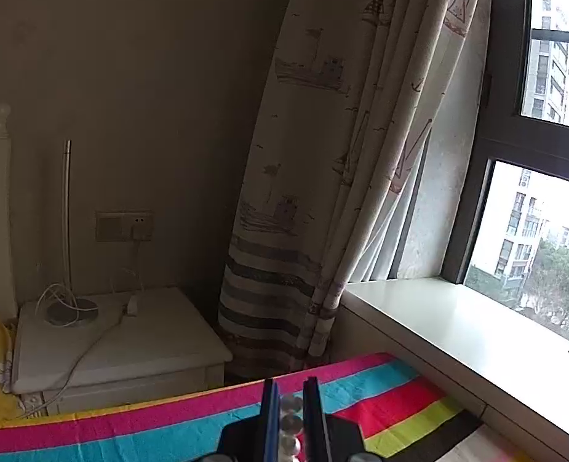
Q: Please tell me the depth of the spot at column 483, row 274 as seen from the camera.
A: Approx. 97.6 centimetres
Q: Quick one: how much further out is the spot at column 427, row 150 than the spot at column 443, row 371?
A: Approx. 28.1 centimetres
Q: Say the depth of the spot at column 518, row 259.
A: Approx. 89.1 centimetres
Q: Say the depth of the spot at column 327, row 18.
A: Approx. 86.2 centimetres
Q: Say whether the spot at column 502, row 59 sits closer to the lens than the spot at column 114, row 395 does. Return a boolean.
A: False
